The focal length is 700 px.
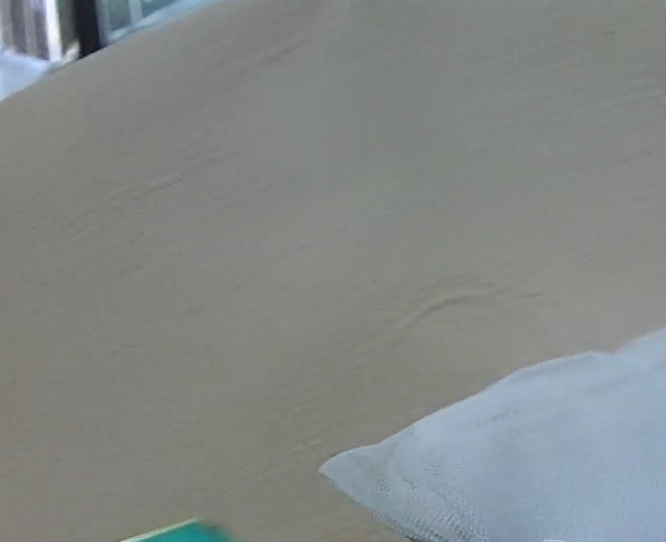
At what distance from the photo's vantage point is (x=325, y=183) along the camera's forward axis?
437mm

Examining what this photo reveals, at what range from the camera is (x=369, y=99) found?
436mm

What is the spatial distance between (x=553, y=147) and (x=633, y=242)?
0.242 ft

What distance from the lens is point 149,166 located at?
479mm

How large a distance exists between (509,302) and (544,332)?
0.088ft

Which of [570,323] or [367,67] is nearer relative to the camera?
[570,323]

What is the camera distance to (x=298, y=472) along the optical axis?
1.377 feet

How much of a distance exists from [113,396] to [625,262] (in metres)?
0.345

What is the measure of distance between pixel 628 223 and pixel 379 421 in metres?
0.186

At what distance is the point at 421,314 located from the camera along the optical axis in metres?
0.406

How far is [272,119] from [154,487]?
25.5 cm

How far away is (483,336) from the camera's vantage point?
39.2 cm

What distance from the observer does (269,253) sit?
1.449 ft

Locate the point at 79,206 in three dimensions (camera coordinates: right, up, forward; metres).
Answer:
(-0.189, 0.053, 0.493)

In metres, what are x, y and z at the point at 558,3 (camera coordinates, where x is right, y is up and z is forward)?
(0.131, 0.174, 0.405)

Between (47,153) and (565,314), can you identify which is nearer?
(565,314)

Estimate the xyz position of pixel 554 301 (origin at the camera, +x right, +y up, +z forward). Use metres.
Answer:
(0.124, -0.016, 0.380)

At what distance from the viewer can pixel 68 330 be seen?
1.591ft

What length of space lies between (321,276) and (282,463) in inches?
4.62

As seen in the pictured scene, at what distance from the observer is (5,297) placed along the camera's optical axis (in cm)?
50.9

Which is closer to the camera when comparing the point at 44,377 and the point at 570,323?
the point at 570,323
